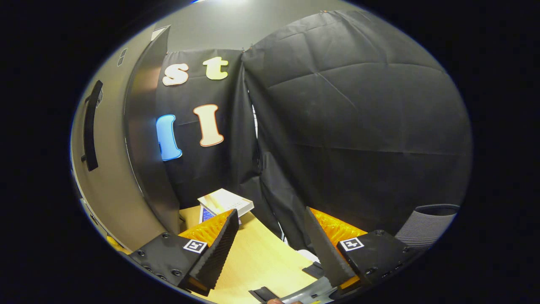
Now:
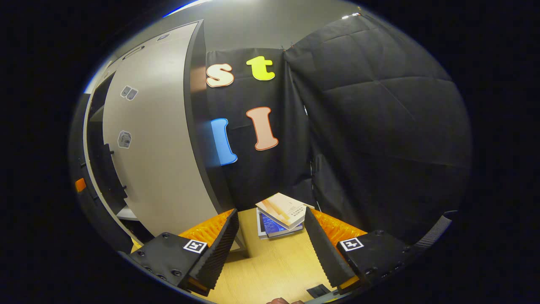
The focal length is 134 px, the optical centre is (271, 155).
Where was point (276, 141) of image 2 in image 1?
[221, 137]
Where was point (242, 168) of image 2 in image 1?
[187, 164]
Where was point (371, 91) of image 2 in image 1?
[311, 81]
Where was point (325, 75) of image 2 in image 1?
[271, 71]
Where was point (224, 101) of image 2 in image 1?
[175, 98]
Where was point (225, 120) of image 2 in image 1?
[173, 117]
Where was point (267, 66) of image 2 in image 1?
[222, 66]
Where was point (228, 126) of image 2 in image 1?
[175, 122]
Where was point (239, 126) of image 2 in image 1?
[185, 122]
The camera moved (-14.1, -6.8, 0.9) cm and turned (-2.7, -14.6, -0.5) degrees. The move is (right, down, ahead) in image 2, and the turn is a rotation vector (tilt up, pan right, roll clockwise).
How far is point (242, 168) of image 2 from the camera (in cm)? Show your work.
In image 1: (187, 164)
Lens distortion: too large to triangulate
Depth by eye ≈ 81.5 cm
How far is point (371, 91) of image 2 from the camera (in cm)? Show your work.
In image 1: (311, 81)
Lens distortion: too large to triangulate
Depth by eye ≈ 40.1 cm
